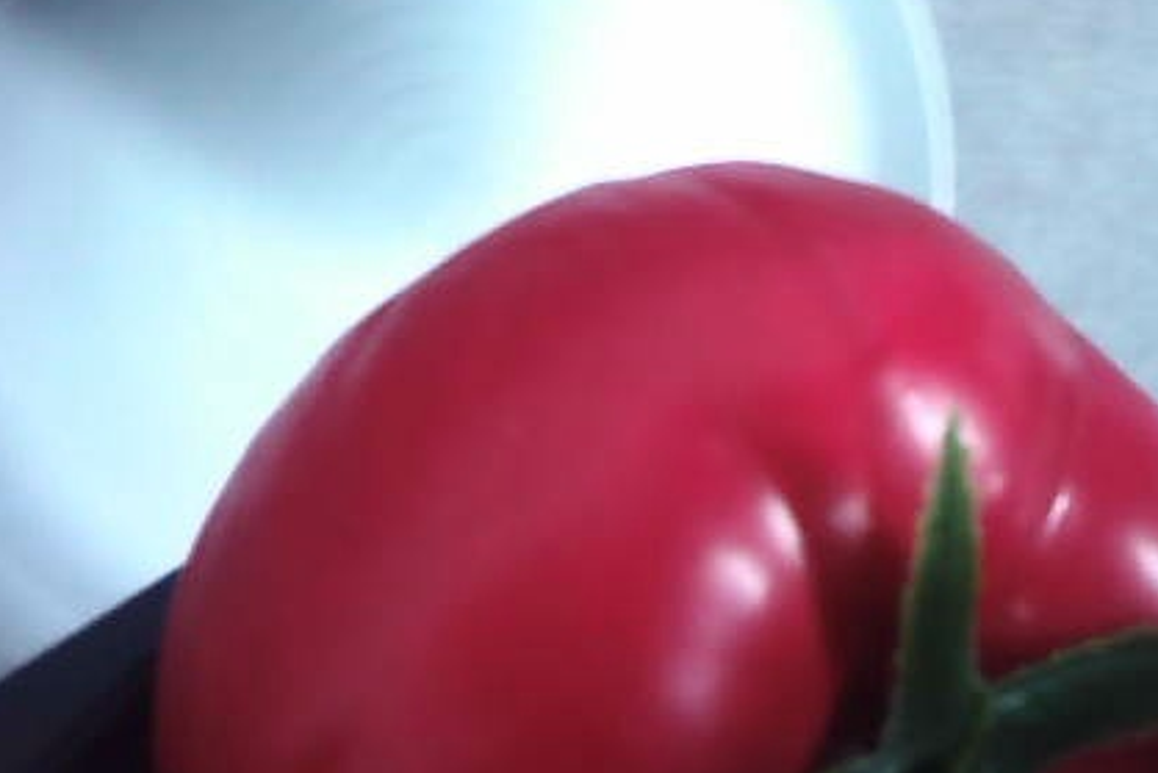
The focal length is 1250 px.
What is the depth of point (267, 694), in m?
0.073
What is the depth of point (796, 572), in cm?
7.0
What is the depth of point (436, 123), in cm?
23.1
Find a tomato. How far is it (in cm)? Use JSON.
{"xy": [541, 588], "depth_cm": 6.8}
